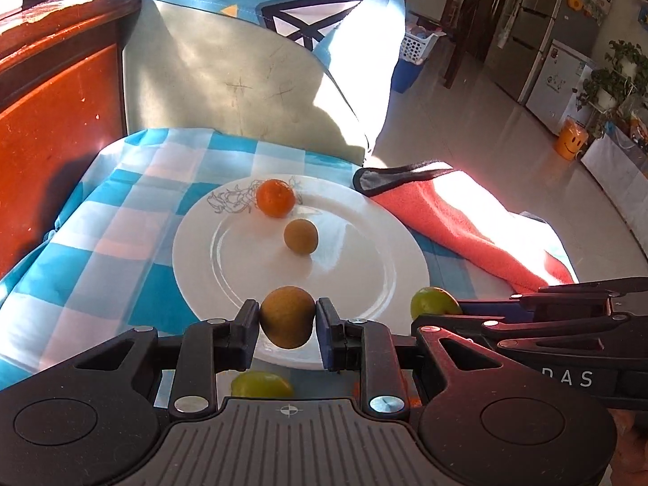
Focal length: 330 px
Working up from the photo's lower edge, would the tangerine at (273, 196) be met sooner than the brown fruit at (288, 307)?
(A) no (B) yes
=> A
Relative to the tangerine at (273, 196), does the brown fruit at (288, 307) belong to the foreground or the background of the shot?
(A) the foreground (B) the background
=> A
